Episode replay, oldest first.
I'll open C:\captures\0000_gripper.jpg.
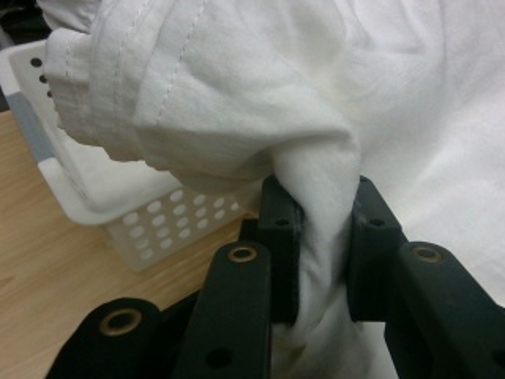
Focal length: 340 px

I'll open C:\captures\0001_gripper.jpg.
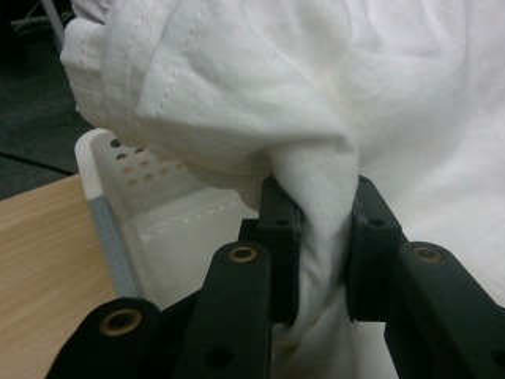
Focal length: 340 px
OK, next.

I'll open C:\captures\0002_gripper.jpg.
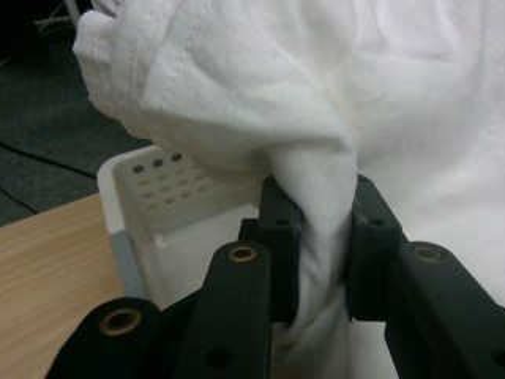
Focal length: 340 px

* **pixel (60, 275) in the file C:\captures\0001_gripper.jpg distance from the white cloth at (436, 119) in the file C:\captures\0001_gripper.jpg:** 290 mm.
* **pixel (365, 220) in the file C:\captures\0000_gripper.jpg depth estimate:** 78 mm.
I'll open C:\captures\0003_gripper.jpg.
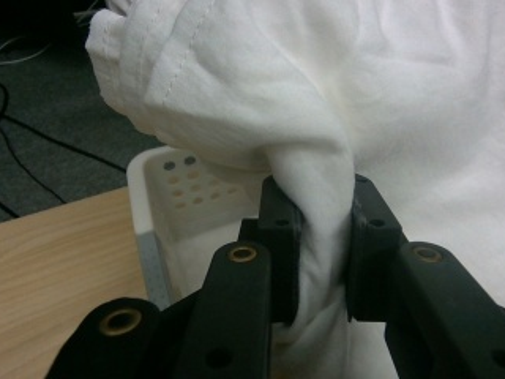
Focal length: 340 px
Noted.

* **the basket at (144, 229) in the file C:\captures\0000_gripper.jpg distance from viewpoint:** 222 mm.
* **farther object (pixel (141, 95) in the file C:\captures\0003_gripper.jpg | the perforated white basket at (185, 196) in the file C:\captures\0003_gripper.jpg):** The perforated white basket at (185, 196) in the file C:\captures\0003_gripper.jpg.
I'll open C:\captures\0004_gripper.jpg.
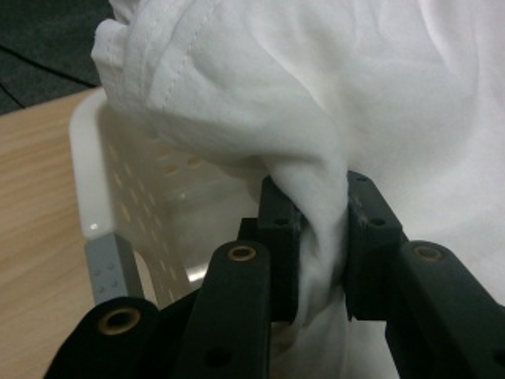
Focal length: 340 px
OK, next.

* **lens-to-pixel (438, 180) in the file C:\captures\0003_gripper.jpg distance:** 122 mm.
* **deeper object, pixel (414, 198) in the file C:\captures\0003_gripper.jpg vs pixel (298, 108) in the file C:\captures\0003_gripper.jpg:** Pixel (414, 198) in the file C:\captures\0003_gripper.jpg.
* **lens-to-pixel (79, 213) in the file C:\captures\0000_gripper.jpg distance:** 196 mm.
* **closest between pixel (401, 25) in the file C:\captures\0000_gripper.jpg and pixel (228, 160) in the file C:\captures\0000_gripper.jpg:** Pixel (228, 160) in the file C:\captures\0000_gripper.jpg.
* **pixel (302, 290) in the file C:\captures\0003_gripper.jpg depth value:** 83 mm.
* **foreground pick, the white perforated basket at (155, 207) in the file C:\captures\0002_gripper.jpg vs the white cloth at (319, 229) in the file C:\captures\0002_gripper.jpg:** The white cloth.
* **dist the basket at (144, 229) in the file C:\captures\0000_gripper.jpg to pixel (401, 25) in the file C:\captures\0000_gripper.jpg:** 180 mm.
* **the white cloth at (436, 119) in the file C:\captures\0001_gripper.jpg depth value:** 126 mm.
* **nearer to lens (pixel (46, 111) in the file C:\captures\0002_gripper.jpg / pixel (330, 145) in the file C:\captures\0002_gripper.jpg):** Pixel (330, 145) in the file C:\captures\0002_gripper.jpg.
